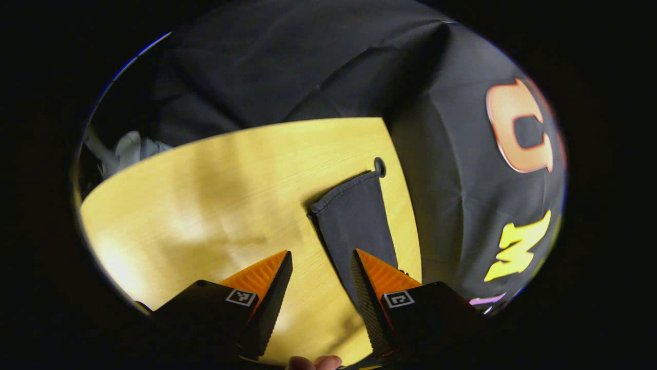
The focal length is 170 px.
Need the closer of the spot at (343, 303) and the spot at (382, 184) to the camera.
Options: the spot at (343, 303) | the spot at (382, 184)
the spot at (343, 303)
How far away from the viewer does the spot at (435, 234) sit?
Options: 64.3 centimeters | 45.8 centimeters | 90.1 centimeters
45.8 centimeters
What's the camera's distance to the spot at (207, 197)?
Options: 5.7 centimeters | 14.4 centimeters | 9.0 centimeters
14.4 centimeters
Which one is closer up, the spot at (303, 185) or the spot at (232, 278)?
Options: the spot at (303, 185) | the spot at (232, 278)
the spot at (232, 278)
What's the depth to the spot at (307, 134)?
Options: 25.7 centimeters | 52.9 centimeters
25.7 centimeters
